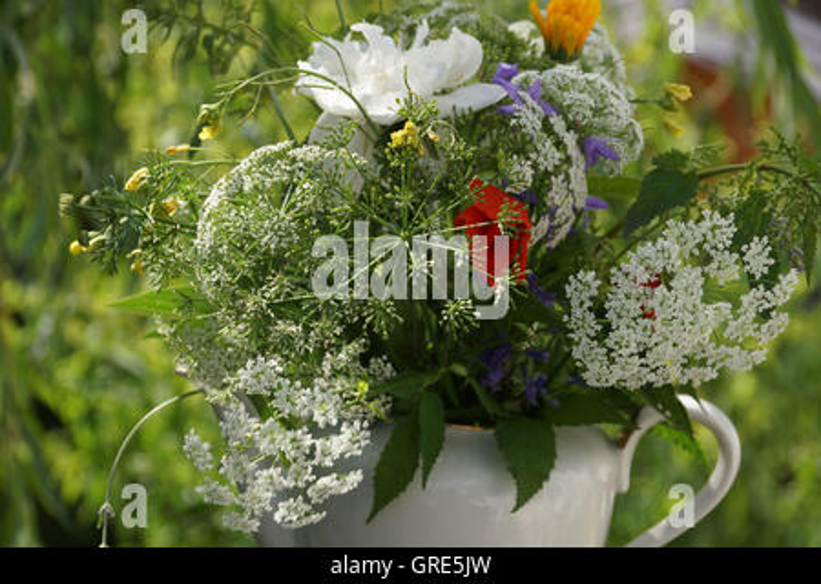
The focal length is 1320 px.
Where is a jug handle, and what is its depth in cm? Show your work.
Position in the image: (714, 480)
Opposite edges: (650, 546), (714, 406)
Span in the image = √((714 − 650)² + (546 − 406)²) = 154 px
Real span ≈ 6.9 cm
Distance from the camera = focal length × real span ÷ span in the image = 1320 × 6.9 ÷ 154 = 59.1 cm
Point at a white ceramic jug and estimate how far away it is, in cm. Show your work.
Position in the image: (491, 495)
Opposite edges: (258, 535), (739, 458)
Span in the image = √((739 − 258)² + (535 − 458)²) = 487 px
Real span ≈ 20.0 cm
Distance from the camera = focal length × real span ÷ span in the image = 1320 × 20.0 ÷ 487 = 54.2 cm
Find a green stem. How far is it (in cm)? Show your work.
Position in the image: (119, 455)
Opposite edges: (101, 546), (196, 389)
Span in the image = √((196 − 101)² + (546 − 389)²) = 184 px
Real span ≈ 6.9 cm
Distance from the camera = focal length × real span ÷ span in the image = 1320 × 6.9 ÷ 184 = 49.5 cm
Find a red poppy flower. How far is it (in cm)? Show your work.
Position in the image: (489, 229)
Opposite edges: (478, 179), (517, 278)
Span in the image = √((517 − 478)² + (278 − 179)²) = 106 px
Real span ≈ 3.9 cm
Distance from the camera = focal length × real span ÷ span in the image = 1320 × 3.9 ÷ 106 = 48.6 cm
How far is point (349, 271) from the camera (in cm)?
48.4
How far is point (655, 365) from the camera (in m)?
0.493
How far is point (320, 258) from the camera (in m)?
0.483
